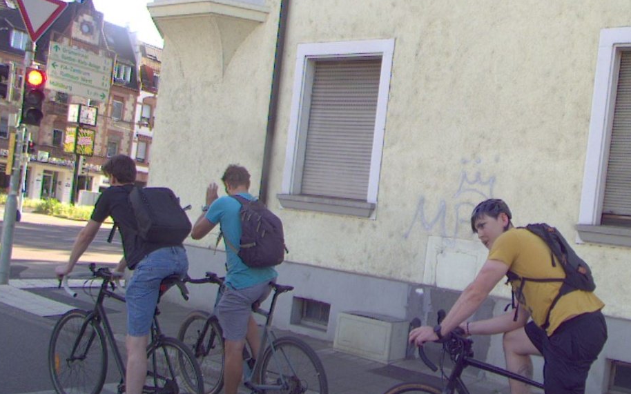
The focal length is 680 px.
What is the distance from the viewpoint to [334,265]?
8440 mm

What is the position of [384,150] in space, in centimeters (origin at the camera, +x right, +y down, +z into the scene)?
(85, -54, 812)

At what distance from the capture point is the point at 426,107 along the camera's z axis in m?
7.80

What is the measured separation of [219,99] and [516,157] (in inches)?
184

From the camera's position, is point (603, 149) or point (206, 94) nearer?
point (603, 149)

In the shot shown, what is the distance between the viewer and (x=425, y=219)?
7.69 metres

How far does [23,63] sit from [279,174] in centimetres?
5864

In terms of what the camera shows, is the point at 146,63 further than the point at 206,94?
Yes

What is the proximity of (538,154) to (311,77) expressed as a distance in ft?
11.1

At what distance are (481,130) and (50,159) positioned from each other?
195 feet

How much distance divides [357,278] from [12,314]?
13.9 feet

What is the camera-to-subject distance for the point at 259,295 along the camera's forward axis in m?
5.10

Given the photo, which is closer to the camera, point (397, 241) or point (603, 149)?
point (603, 149)

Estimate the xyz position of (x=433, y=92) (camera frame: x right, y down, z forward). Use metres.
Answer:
(1.37, -1.15, 7.78)

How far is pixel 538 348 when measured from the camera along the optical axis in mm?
3715

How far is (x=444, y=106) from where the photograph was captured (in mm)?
7645

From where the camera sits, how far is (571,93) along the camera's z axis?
6.72 metres

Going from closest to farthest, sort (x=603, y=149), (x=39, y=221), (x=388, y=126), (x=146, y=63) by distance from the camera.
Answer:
1. (x=603, y=149)
2. (x=388, y=126)
3. (x=39, y=221)
4. (x=146, y=63)

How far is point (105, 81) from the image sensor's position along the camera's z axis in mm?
11825

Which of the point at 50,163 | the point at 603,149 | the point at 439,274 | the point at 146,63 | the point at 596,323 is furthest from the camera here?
the point at 146,63

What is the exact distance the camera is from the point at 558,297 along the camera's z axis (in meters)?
3.43

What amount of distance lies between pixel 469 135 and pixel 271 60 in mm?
3258

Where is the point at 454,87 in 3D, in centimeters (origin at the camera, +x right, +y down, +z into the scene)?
(157, -118, 758)
